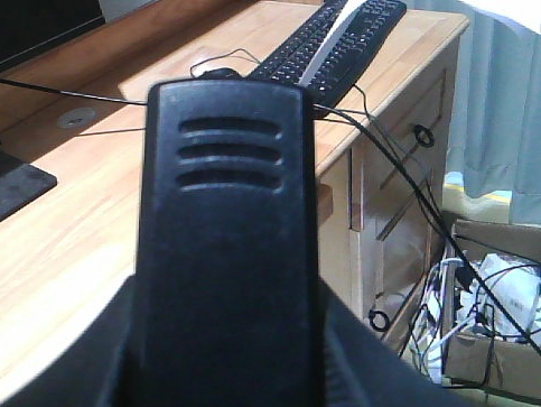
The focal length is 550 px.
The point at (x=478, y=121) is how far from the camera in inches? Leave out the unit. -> 59.4
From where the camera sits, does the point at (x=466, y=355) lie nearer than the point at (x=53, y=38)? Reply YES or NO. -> NO
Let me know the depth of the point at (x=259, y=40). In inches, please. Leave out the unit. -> 39.4
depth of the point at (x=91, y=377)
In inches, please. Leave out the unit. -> 3.2
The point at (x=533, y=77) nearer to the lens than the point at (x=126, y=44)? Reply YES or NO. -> NO
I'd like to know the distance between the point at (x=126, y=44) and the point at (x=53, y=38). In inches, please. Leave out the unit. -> 13.0
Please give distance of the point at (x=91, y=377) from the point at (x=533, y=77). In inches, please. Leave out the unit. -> 56.4
